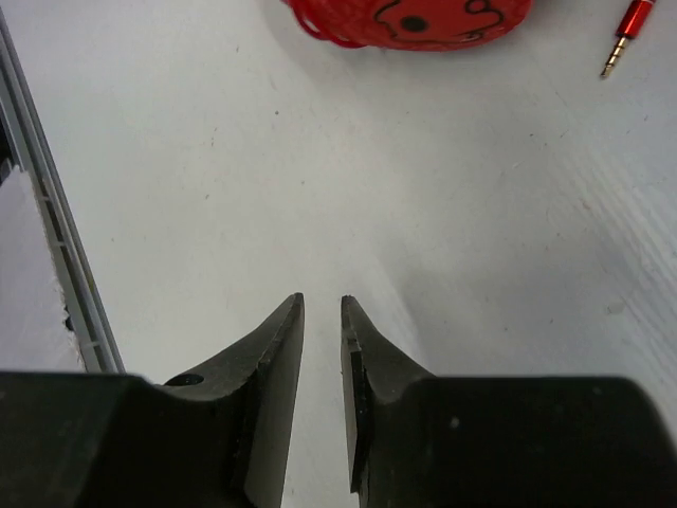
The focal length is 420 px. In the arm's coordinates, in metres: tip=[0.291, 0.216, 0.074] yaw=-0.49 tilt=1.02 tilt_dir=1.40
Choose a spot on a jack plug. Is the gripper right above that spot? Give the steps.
Jack plug: pixel (624, 34)
Going straight down, the gripper lands at: (381, 300)
Offset right in the picture ≈ 0.100 m
Offset up in the picture ≈ 0.102 m
Picture right, in the arm's axes = (cos(yaw), sin(yaw)) = (cos(-0.49), sin(-0.49)) = (0.882, -0.471)
Picture up, in the arm's axes = (-sin(yaw), cos(yaw)) = (0.471, 0.882)
Move = offset right × picture right + offset up × picture up = 0.100 × (0.882, -0.471) + 0.102 × (0.471, 0.882) = (0.136, 0.043) m
Target = tip + move = (0.291, 0.216) + (0.136, 0.043) = (0.427, 0.259) m
Length of the move = √(0.136² + 0.043²) = 0.143 m
Lined up (within 0.02 m)? 0.143 ≥ 0.02, so no
